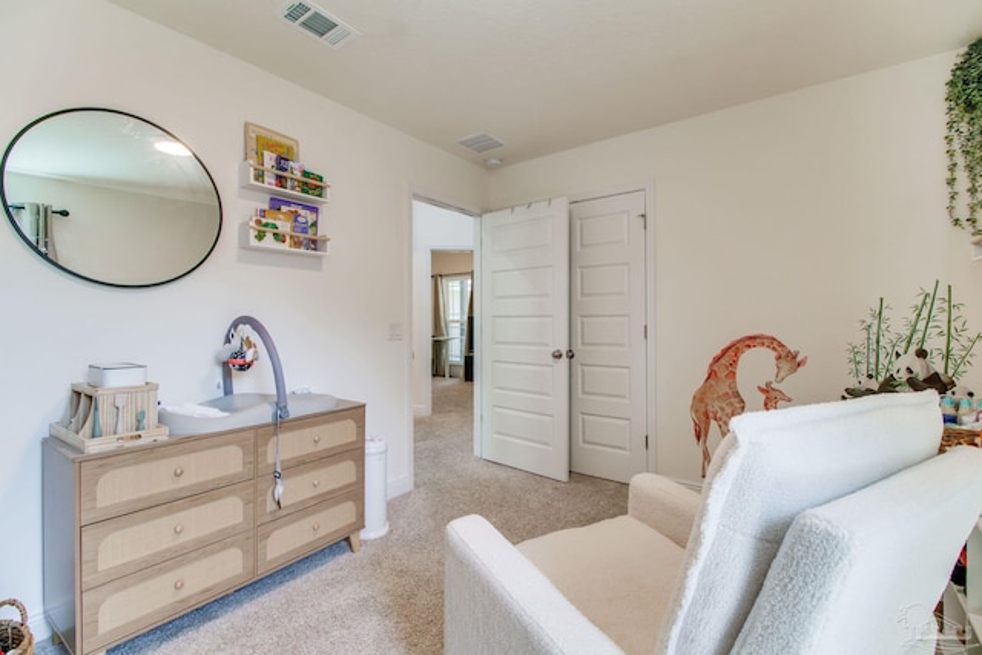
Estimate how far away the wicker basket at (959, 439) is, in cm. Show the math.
Opposite edges: (941, 439), (981, 439)
Physical size: about 14.4 cm
Size in the image = 981 - 941 = 40 px
Focal length: about 430 px
Depth = focal length * physical size / size in the image = 430 * 14.4 / 40 = 154.8 cm
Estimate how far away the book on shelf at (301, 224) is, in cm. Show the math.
Opposite edges: (270, 197), (317, 250)
Physical size: about 39.4 cm
Size in the image = sqrt((317 - 270)^2 + (250 - 197)^2) = 71 px
Depth = focal length * physical size / size in the image = 430 * 39.4 / 71 = 238.6 cm
